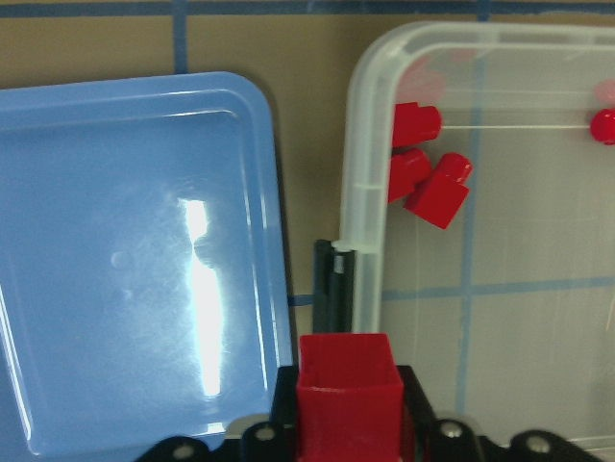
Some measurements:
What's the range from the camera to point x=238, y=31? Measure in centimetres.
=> 34.2
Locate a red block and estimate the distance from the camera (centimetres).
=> x=349, y=393, 12.6 centimetres
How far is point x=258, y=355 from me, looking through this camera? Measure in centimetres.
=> 39.4
